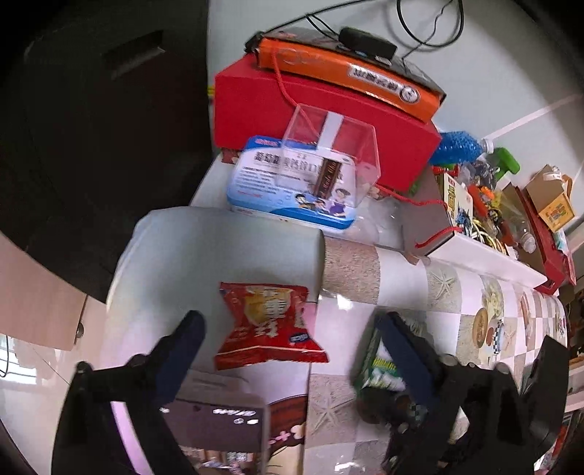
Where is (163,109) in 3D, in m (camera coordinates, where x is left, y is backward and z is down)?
(0.137, -0.176, -0.152)

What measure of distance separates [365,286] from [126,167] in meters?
0.249

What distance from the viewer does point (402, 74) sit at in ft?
0.597

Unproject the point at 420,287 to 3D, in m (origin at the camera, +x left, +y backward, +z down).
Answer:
(-0.130, -0.197, 0.036)

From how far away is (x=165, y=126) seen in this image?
192 millimetres

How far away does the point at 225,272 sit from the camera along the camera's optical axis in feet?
0.630

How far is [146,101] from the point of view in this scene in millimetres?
146

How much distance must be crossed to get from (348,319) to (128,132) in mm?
259

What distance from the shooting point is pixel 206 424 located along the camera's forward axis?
87mm

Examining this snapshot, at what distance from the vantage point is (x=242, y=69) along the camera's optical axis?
214 mm

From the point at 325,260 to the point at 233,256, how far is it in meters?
0.083

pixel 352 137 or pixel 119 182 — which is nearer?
pixel 119 182

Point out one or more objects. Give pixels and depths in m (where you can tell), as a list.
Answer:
- blue tin (288, 204): 0.227 m
- red snack packet (270, 325): 0.133 m
- red box (293, 92): 0.217 m
- phone (218, 428): 0.088 m
- clear plastic box (328, 156)
- orange case (347, 69): 0.189 m

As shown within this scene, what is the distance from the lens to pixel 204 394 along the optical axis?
0.299ft

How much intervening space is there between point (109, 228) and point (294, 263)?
0.184m

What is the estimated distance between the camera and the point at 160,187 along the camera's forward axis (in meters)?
0.229

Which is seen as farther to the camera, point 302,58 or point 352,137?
point 352,137
